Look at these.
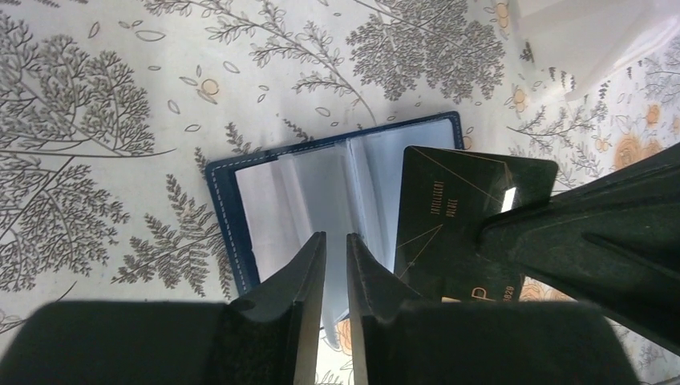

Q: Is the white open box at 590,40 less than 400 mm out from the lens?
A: yes
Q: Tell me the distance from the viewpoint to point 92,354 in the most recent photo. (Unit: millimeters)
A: approximately 30 mm
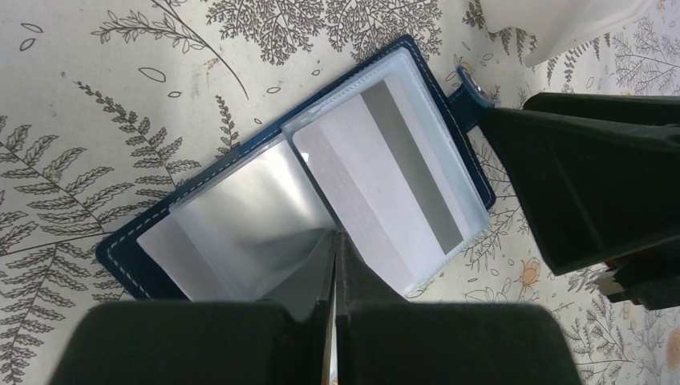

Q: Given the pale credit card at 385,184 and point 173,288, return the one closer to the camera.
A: point 173,288
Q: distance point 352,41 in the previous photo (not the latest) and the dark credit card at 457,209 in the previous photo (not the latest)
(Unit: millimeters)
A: approximately 114 mm
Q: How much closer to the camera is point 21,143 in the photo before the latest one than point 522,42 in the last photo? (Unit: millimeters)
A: 76 mm
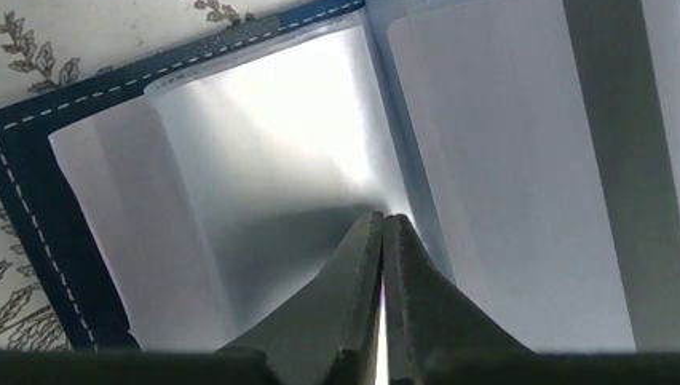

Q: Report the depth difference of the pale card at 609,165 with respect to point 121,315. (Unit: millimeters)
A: approximately -24 mm
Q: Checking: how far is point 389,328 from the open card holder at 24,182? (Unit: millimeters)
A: approximately 78 mm
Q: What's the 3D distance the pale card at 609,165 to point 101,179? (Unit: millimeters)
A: approximately 93 mm
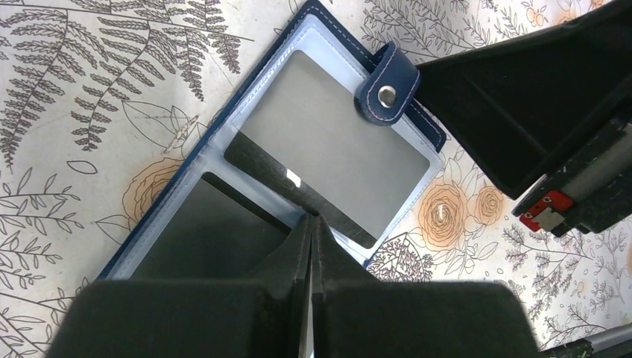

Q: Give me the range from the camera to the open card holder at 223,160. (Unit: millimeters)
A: approximately 128 mm
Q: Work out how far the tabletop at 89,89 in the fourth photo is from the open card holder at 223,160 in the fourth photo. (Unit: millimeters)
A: approximately 53 mm
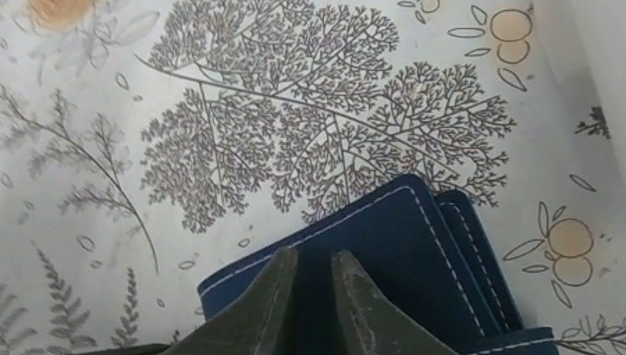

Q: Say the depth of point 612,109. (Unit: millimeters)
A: approximately 94 mm
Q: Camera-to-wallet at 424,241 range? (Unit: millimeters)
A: approximately 149 mm
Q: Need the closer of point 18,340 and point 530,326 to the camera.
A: point 530,326
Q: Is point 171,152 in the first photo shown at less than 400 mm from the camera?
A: yes
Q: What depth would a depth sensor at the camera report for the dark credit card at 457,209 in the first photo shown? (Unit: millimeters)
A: approximately 137 mm
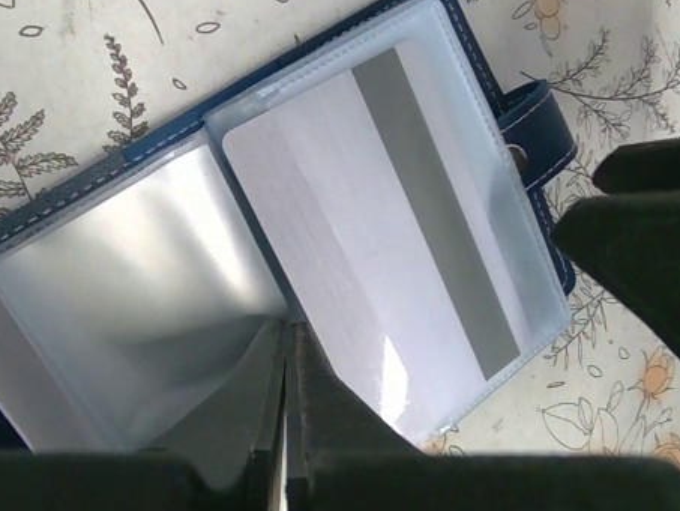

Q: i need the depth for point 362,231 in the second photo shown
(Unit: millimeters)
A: approximately 147 mm
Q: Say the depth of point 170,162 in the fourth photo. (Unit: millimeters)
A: approximately 127 mm
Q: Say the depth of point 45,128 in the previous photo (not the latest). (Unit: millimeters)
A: approximately 229 mm
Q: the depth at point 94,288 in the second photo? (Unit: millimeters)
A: approximately 113 mm
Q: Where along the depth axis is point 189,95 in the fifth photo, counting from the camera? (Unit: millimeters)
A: approximately 204 mm
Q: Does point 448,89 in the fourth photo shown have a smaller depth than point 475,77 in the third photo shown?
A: no
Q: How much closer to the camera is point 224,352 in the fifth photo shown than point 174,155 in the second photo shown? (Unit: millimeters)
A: 41 mm
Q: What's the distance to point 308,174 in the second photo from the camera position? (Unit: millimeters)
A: approximately 140 mm
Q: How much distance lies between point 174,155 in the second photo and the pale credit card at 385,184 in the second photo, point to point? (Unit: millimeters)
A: approximately 84 mm
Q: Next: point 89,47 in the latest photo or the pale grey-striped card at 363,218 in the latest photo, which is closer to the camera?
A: point 89,47 in the latest photo
